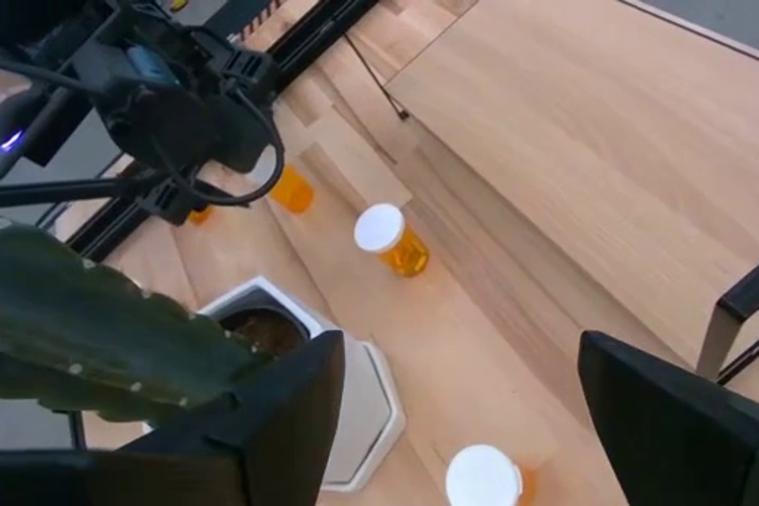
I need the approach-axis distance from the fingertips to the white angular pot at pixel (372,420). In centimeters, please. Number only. 19.8
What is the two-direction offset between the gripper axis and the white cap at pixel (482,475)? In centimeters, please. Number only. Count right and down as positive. 2.6, 16.2
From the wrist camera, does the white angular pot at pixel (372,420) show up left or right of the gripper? left
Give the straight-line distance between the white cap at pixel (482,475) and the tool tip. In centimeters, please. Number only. 20.8
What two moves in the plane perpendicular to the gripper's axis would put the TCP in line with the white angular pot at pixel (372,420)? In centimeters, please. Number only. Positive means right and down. -4.7, 17.7
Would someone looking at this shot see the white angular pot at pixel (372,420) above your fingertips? no
